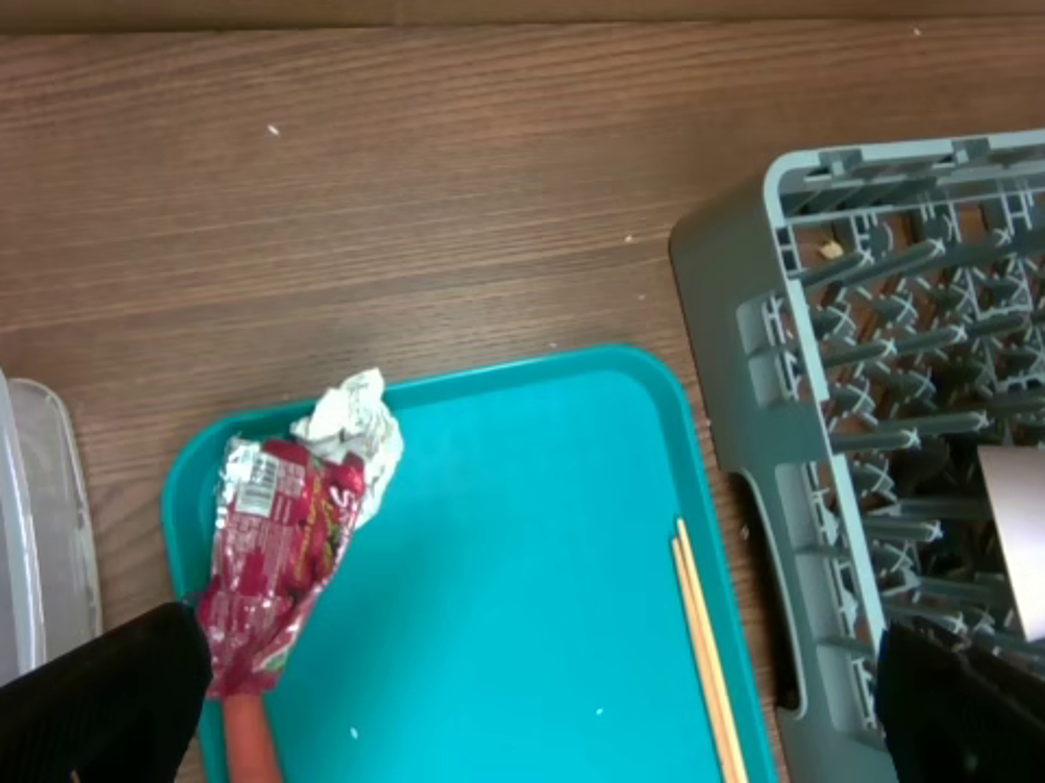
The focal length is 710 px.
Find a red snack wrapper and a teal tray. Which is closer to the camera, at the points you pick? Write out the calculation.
Red snack wrapper: pixel (292, 496), depth ≈ 35.8 cm
Teal tray: pixel (490, 666), depth ≈ 40.5 cm
Comparison: 35.8 < 40.5
Closer to the camera: red snack wrapper
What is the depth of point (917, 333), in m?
0.496
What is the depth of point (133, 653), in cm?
7.9
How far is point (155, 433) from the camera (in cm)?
37.7
